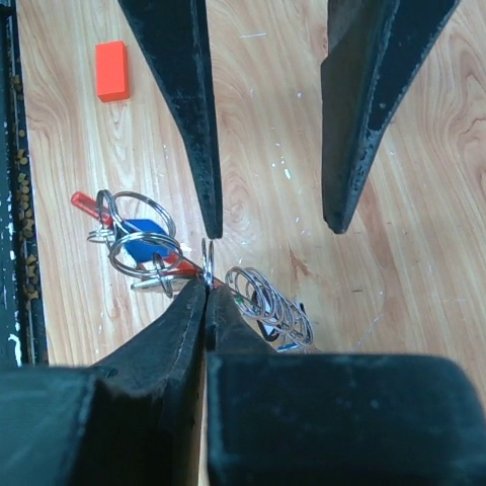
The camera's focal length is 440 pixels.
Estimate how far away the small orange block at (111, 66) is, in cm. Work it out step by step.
Physical size ≈ 5.3 cm
Edge pixels: (110, 43), (113, 101)
Apparent size = √((113 - 110)² + (101 - 43)²) = 58 px
Depth = focal length × physical size / apparent size = 440 × 5.3 / 58 = 40.2 cm
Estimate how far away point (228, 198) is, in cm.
34.7
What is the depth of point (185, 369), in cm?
8.2
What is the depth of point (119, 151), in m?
0.37
